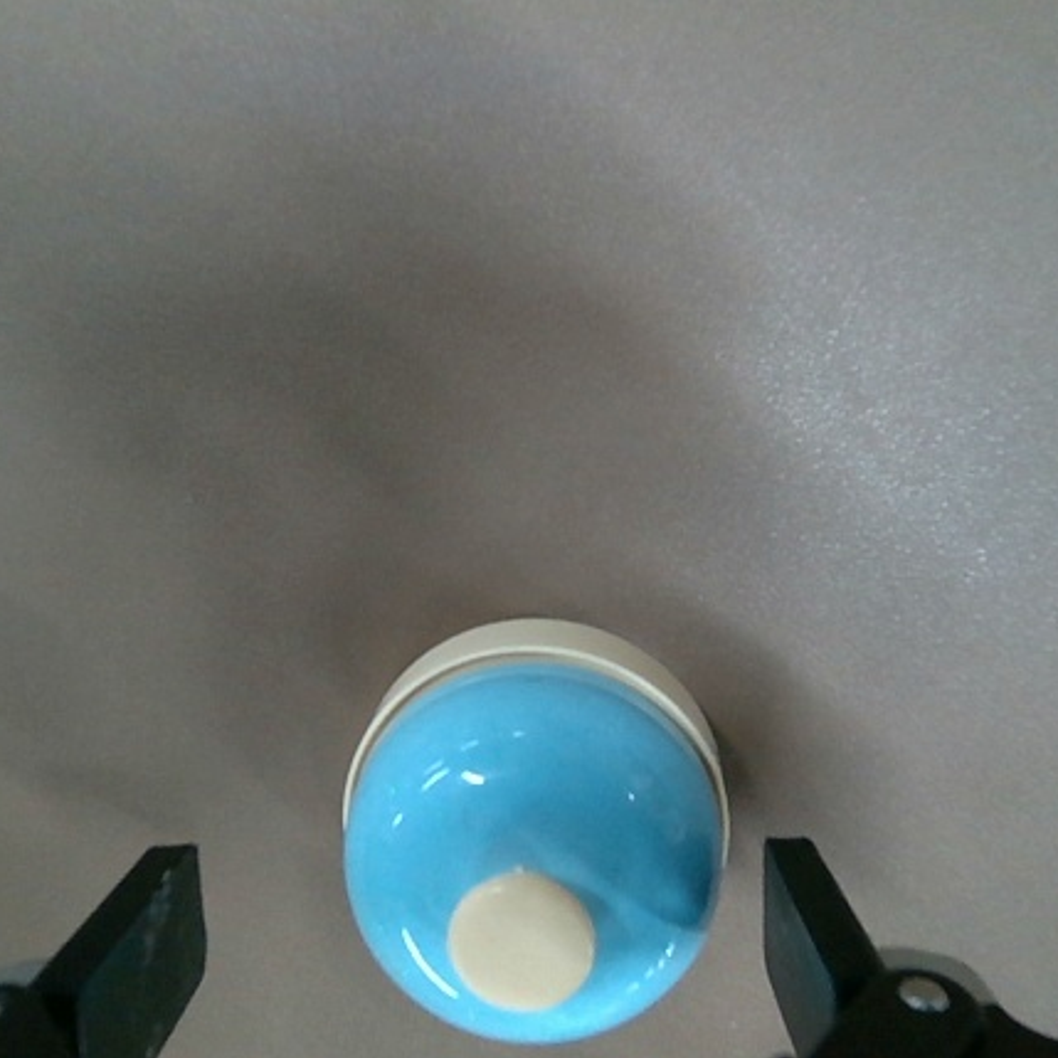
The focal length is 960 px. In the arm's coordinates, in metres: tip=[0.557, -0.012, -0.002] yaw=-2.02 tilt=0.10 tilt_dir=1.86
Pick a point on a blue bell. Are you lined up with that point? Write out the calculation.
Blue bell: pixel (536, 874)
Going straight down, the gripper lands at: (482, 859)
Error right in the image: about 0.012 m
Error up in the image: about 0.019 m
Image right, in the arm's axes = (cos(yaw), sin(yaw)) = (cos(-2.02), sin(-2.02)) = (-0.434, -0.901)
Image up, in the arm's axes = (-sin(yaw), cos(yaw)) = (0.901, -0.434)
Move = error right * image right + error up * image up = 0.012 * (-0.434, -0.901) + 0.019 * (0.901, -0.434) = (0.012, -0.019) m
Target = tip + move = (0.557, -0.012) + (0.012, -0.019) = (0.569, -0.031) m
Distance to move = sqrt(0.012^2 + (-0.019)^2) = 0.022 m
Lined up (within 0.02 m)? 0.022 >= 0.02, so no
